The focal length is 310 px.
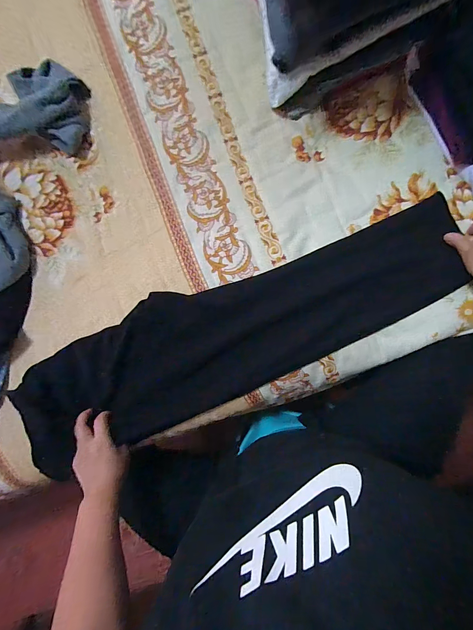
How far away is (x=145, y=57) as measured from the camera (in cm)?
59.2

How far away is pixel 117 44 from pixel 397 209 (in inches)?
22.08

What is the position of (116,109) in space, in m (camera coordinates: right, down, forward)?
(-0.207, -0.355, 0.599)

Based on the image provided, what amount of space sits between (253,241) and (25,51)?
554 millimetres

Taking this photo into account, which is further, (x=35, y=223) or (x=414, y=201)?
(x=35, y=223)

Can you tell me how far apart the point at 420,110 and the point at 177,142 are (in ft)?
1.335

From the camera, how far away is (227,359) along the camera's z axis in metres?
0.539

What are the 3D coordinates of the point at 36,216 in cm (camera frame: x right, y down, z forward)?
(-36.3, -17.3, 61.2)

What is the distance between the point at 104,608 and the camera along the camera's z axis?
342mm

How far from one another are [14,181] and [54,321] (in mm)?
276

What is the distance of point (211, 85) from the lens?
57.5cm

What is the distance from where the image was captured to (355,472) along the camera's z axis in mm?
242

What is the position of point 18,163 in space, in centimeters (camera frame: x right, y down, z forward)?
(-39.4, -27.0, 62.3)

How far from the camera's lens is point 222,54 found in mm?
577

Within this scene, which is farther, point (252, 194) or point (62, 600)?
point (252, 194)

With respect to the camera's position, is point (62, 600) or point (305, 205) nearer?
point (62, 600)

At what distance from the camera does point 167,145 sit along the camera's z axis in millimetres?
577

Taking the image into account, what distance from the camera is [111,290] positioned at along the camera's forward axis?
1.868 feet

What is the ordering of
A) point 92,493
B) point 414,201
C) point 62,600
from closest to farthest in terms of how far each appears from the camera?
point 62,600 < point 92,493 < point 414,201

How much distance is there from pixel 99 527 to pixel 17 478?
10.01 inches

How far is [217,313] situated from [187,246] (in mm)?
126

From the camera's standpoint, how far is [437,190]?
48.7 centimetres

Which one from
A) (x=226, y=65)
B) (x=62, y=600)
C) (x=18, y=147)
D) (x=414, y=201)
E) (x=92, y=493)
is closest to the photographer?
(x=62, y=600)
